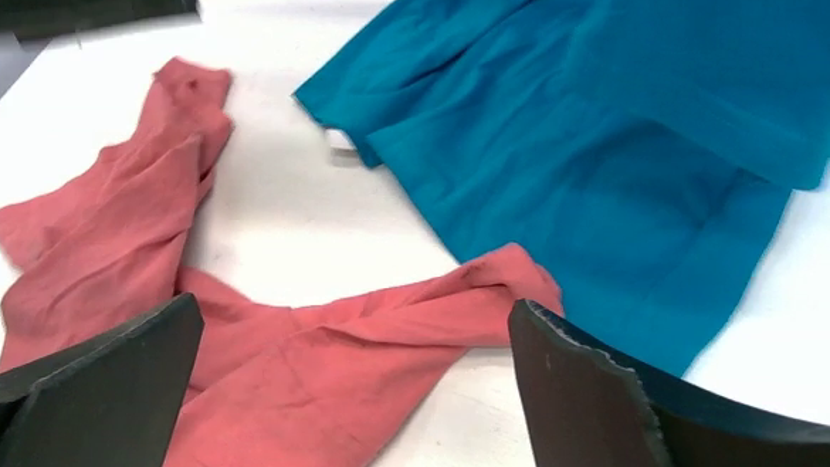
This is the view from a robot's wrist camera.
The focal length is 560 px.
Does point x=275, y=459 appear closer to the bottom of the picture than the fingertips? Yes.
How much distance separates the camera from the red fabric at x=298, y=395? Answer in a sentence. The red fabric appears at a camera distance of 33.9 centimetres.
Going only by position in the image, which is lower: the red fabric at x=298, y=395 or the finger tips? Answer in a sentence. In the image, the red fabric at x=298, y=395 appears lower than the finger tips.
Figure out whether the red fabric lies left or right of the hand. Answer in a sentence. Relative to the gripper, the red fabric is on the left.
